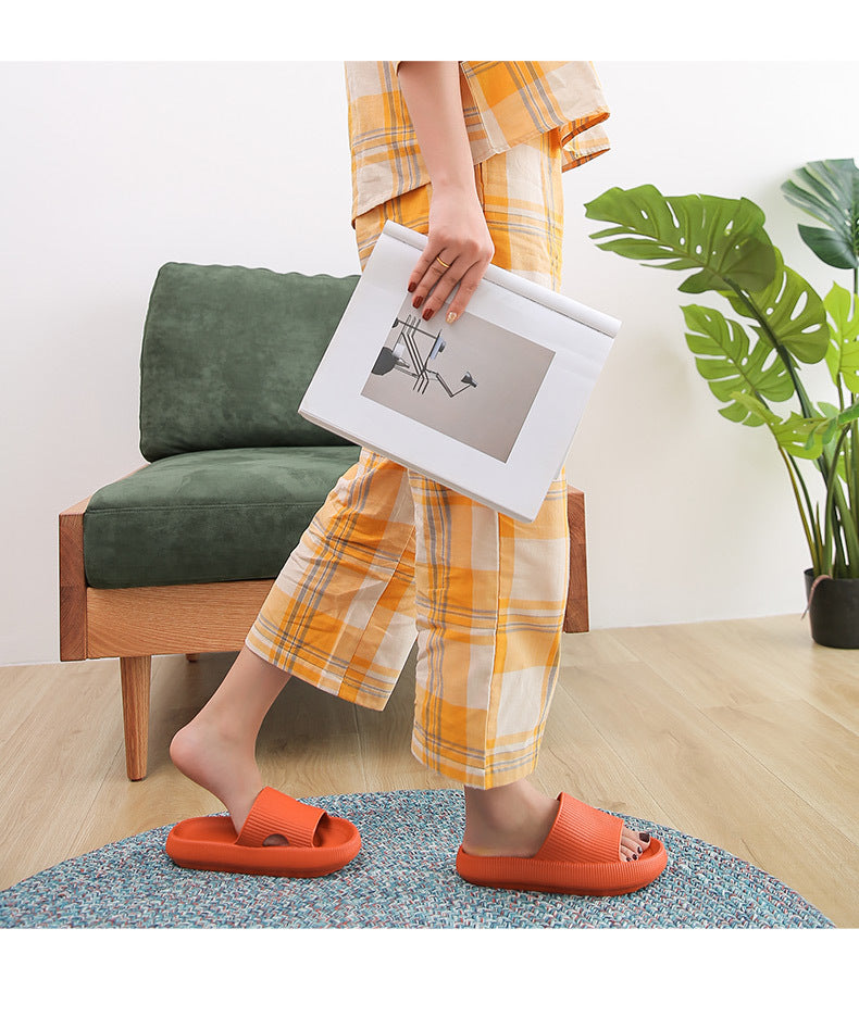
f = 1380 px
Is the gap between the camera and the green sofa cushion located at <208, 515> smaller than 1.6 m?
No.
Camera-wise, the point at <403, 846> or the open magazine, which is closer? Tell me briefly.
The open magazine is the nearer one.
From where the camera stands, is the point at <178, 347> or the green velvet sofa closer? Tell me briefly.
Going with the green velvet sofa.
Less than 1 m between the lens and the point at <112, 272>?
No.
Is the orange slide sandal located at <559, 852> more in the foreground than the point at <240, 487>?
Yes.
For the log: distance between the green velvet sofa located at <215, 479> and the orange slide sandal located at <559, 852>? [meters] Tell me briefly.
I'd say 0.88 m.
